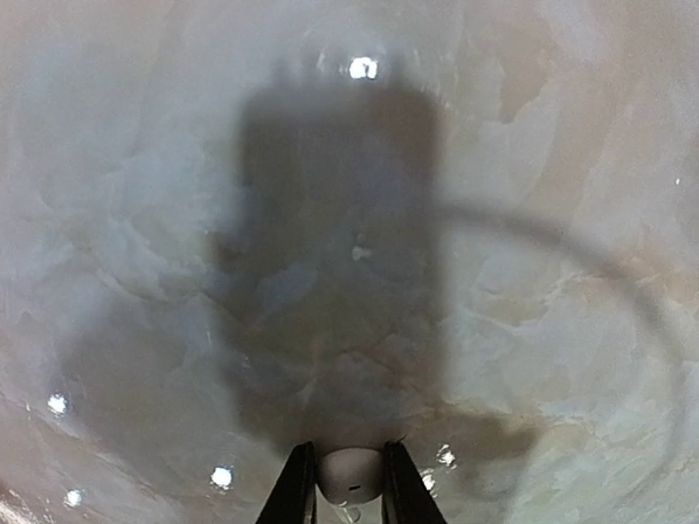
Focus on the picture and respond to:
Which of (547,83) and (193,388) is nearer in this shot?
(547,83)

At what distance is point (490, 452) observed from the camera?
3.75 inches

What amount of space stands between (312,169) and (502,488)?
0.104m

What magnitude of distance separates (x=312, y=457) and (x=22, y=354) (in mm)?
89

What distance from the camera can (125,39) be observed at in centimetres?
6.2

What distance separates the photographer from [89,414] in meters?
0.093

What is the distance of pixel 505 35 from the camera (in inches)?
2.45

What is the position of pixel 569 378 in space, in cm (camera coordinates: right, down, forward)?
(5.6, 2.9, 8.7)

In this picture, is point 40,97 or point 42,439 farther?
point 42,439

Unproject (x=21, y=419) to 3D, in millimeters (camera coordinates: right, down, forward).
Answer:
(-112, 55, 97)

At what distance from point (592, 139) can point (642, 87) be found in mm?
19

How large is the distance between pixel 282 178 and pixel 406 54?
32mm

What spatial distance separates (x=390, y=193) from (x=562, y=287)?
4.4 centimetres

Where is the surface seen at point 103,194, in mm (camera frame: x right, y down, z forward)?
(-52, -14, 72)

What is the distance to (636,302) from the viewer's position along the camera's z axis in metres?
0.080

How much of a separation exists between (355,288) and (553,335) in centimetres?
4.7

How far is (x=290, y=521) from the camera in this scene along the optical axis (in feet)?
0.201

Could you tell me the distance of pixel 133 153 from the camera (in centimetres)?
7.0

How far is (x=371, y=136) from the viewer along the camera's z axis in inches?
2.73

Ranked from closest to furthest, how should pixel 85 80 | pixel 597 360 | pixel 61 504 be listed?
1. pixel 85 80
2. pixel 597 360
3. pixel 61 504

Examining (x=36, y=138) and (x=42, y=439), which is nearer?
(x=36, y=138)

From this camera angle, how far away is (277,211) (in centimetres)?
7.4

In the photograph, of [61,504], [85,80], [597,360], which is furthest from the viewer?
[61,504]
